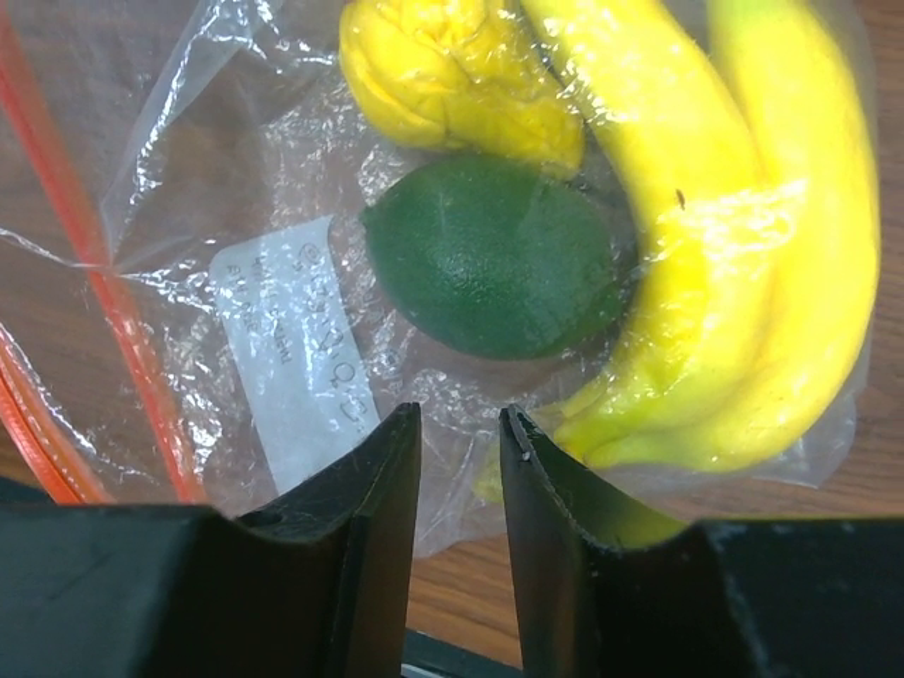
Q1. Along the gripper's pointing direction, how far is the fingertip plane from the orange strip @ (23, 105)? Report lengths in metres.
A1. 0.156 metres

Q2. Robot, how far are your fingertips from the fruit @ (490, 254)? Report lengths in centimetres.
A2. 4.7 centimetres

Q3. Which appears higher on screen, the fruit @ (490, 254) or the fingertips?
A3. the fruit @ (490, 254)

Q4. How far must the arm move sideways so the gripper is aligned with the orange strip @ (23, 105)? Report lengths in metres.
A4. 0.194 metres left

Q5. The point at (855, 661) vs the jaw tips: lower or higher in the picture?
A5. lower

